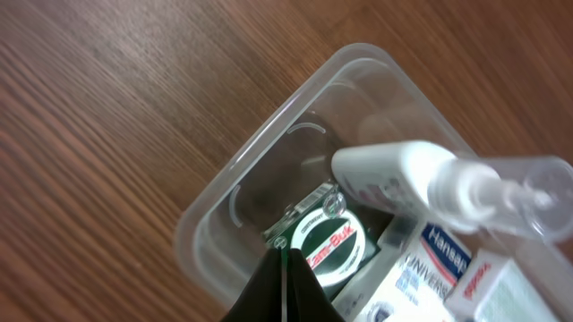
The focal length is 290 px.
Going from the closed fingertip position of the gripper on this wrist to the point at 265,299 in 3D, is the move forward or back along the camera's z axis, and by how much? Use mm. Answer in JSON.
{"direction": "back", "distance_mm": 33}

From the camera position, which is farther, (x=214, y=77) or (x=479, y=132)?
(x=479, y=132)

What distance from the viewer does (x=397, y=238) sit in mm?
217

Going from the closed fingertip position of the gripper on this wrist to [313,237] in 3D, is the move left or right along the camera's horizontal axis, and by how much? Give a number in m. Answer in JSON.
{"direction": "right", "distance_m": 0.019}

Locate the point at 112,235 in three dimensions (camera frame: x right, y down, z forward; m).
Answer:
(-0.121, 0.051, 0.200)

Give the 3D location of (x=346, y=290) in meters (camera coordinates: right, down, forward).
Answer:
(0.045, 0.097, 0.219)

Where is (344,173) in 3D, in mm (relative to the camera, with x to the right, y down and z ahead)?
(40, 9, 204)

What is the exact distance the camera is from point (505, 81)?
0.920ft

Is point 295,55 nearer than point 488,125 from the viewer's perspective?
Yes

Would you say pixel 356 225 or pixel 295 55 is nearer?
pixel 356 225

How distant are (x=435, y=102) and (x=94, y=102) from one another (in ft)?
0.90

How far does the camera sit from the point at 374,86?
0.809 ft

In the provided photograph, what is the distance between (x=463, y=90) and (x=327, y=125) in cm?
14.1

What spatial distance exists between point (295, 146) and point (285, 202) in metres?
0.04

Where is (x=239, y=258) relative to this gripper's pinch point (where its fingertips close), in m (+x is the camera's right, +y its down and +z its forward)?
(-0.035, 0.039, 0.125)

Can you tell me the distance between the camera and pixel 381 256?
0.22m

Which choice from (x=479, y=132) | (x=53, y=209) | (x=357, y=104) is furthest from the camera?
(x=479, y=132)

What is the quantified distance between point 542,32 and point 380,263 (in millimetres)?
290

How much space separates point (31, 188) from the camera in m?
0.19

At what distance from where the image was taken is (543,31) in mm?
291

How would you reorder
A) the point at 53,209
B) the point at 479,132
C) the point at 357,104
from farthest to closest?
the point at 479,132
the point at 357,104
the point at 53,209

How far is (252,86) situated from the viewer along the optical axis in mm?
223

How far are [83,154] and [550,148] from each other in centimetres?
41.8

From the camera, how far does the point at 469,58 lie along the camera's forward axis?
0.888 feet

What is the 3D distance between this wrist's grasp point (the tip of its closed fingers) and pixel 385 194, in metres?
0.10

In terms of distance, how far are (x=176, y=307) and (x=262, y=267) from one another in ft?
0.56

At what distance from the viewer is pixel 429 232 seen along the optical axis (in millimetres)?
208
